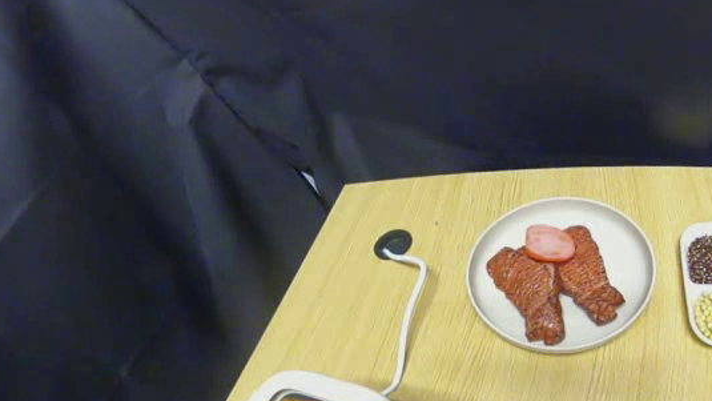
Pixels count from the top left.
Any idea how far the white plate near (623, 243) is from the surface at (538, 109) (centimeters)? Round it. Somewhere around 31 centimeters.
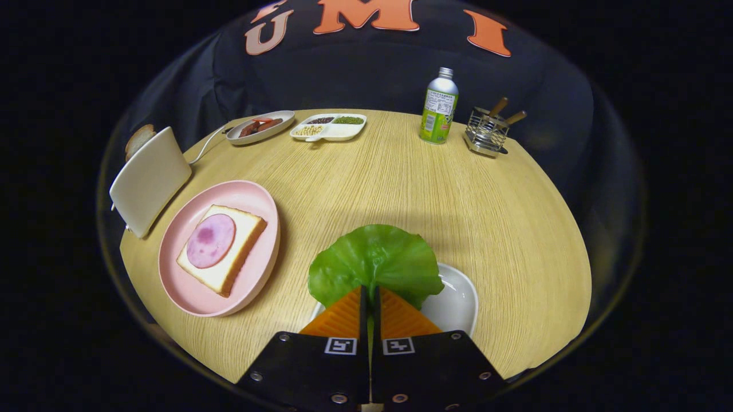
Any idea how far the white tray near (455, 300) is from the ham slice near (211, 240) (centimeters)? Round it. Somewhere around 26 centimeters.
